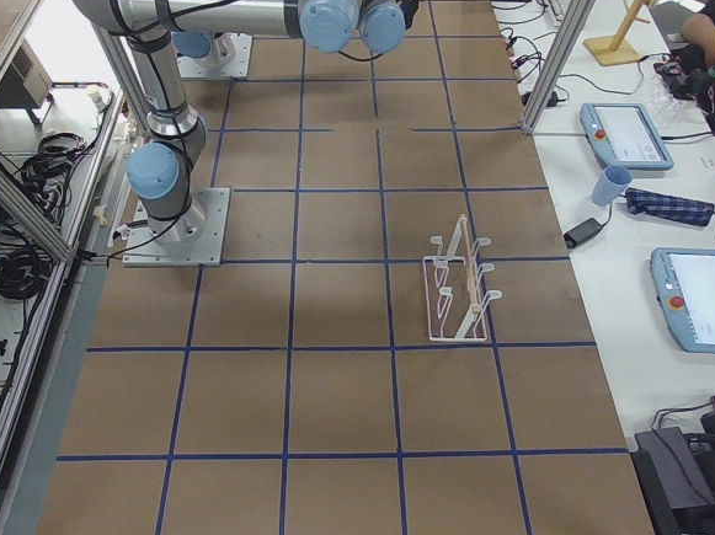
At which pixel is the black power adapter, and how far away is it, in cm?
(572, 236), 127.4 cm
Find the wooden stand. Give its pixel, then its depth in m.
(612, 49), 1.711 m
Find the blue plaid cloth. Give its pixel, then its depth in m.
(639, 201), 1.332 m
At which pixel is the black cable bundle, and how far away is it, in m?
(21, 272), 1.997 m
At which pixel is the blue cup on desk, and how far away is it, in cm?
(612, 180), 129.5 cm
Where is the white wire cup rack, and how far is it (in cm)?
(457, 301), 111.7 cm
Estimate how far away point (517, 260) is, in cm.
118.0
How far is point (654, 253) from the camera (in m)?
1.245
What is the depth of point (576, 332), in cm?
107.6
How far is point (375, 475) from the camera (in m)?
0.927
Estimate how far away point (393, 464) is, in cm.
93.5
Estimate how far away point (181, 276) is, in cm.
116.1
